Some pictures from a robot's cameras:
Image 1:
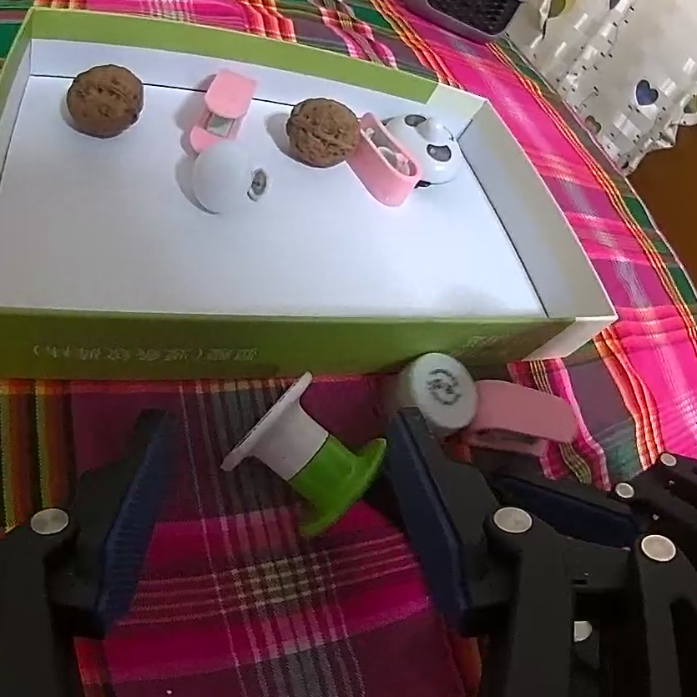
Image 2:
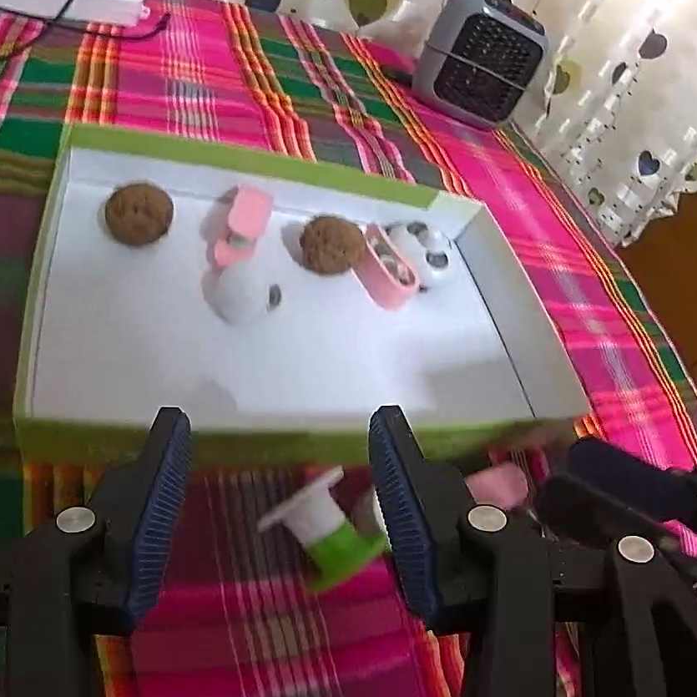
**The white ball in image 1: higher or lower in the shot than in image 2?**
Higher.

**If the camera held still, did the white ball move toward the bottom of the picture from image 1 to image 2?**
Yes.

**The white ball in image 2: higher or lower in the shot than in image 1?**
Lower.

